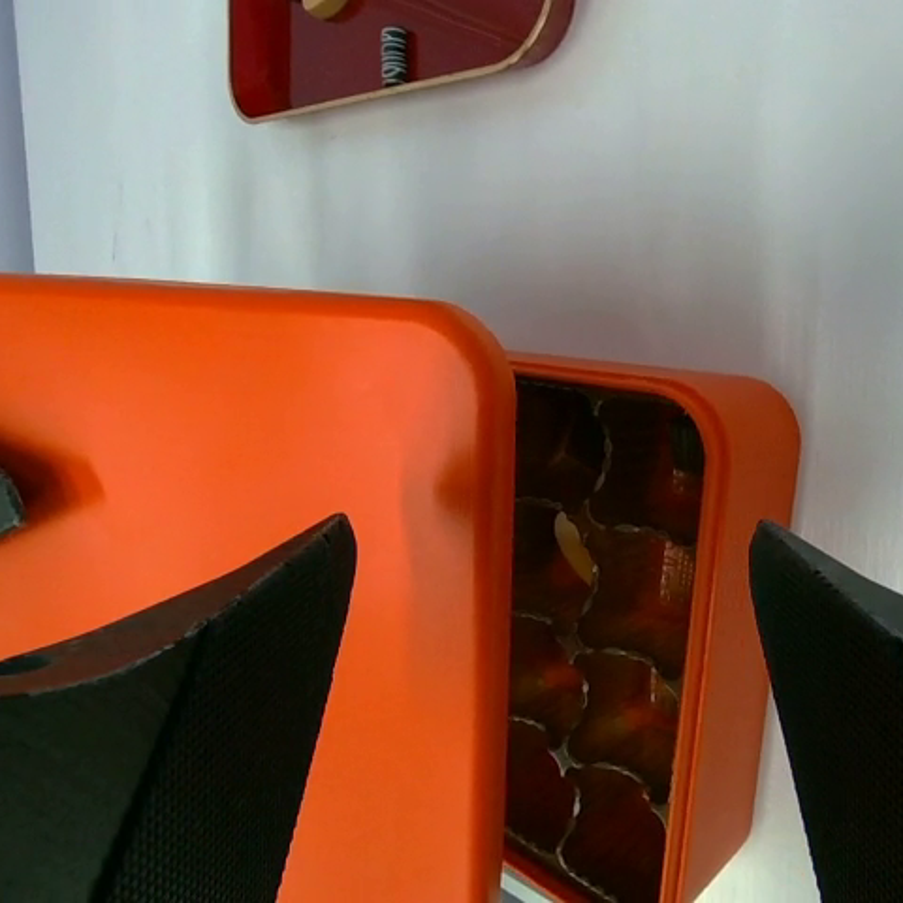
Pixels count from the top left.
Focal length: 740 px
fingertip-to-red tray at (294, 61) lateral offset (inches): left: 5.7
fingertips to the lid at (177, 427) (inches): 3.9
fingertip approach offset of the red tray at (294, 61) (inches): 13.2
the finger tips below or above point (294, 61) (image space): below
